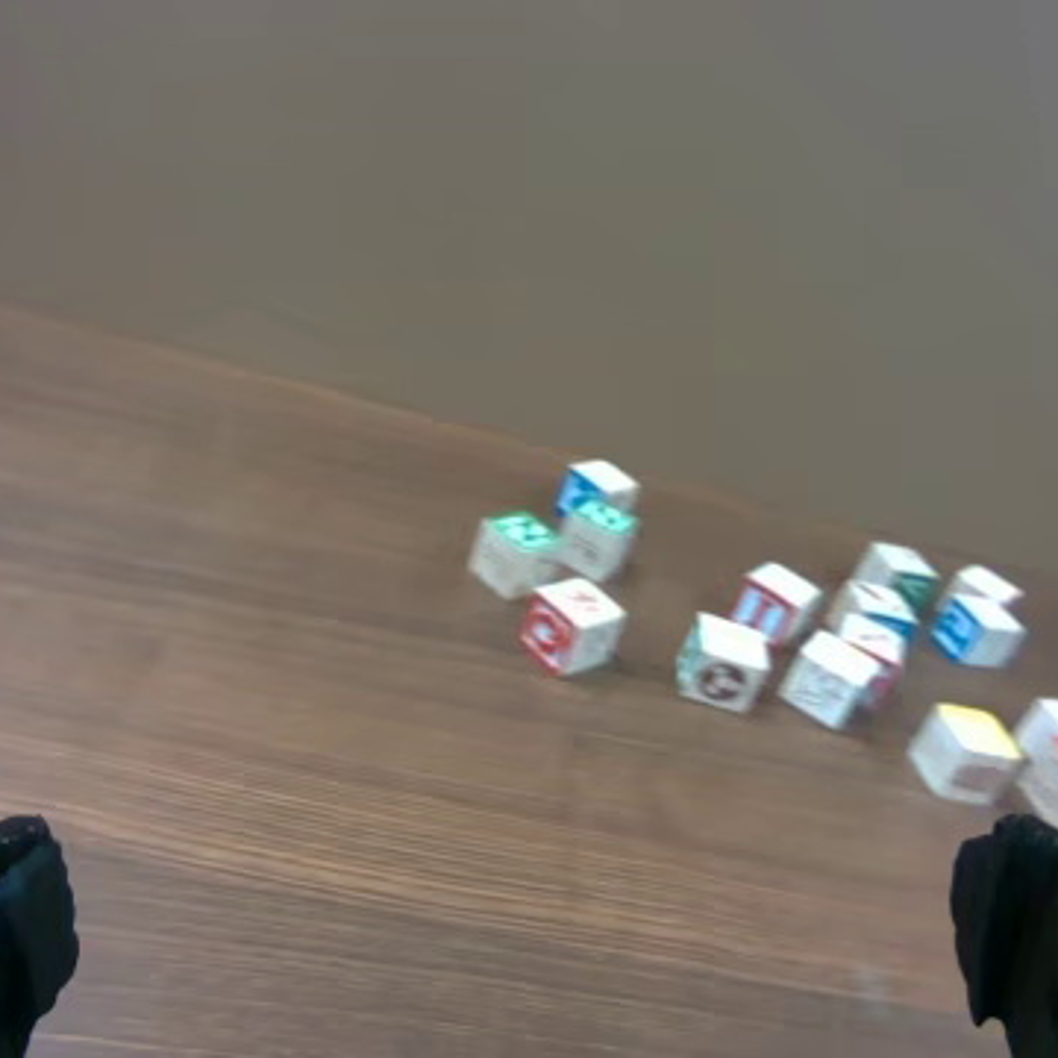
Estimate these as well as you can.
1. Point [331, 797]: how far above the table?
approximately 0.0 centimetres
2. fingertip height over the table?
approximately 17.5 centimetres
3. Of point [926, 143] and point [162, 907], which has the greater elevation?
point [926, 143]
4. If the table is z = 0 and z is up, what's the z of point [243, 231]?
approximately 8.1 centimetres
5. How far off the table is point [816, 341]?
approximately 11.4 centimetres
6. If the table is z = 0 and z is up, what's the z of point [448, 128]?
approximately 17.0 centimetres
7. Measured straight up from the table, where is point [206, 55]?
approximately 17.0 centimetres
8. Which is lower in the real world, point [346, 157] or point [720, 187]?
point [346, 157]
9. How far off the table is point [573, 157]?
approximately 17.5 centimetres
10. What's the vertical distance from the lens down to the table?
approximately 24.8 centimetres
